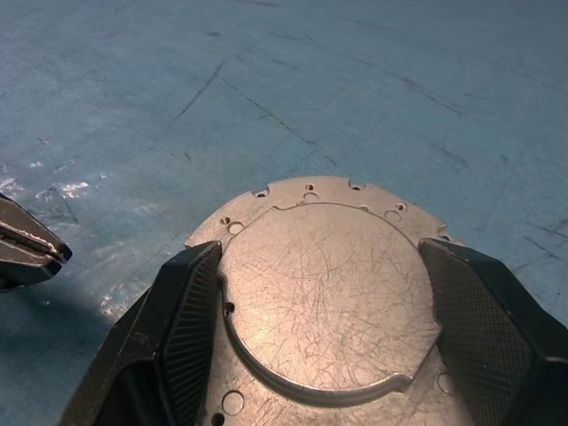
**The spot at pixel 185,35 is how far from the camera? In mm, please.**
approximately 262mm

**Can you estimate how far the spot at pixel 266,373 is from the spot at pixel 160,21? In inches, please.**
approximately 11.3in

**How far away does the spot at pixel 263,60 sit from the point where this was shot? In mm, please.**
approximately 243mm

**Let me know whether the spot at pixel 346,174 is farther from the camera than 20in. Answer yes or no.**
no

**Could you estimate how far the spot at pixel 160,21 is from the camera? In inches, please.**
approximately 10.8in

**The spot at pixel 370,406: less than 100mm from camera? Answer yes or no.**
yes

